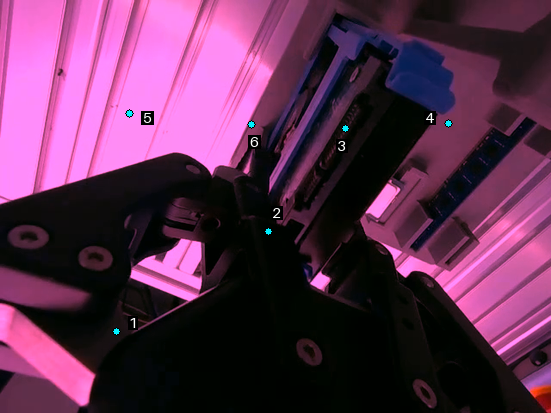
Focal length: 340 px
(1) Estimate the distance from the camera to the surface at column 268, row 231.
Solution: 9.2 cm
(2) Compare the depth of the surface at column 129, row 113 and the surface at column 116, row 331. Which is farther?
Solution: The surface at column 129, row 113
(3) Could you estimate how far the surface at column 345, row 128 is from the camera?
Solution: 10.1 cm
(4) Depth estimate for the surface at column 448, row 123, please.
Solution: 24.3 cm
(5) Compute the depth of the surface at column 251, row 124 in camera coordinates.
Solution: 25.7 cm
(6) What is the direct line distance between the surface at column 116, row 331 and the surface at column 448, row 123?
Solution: 25.0 cm
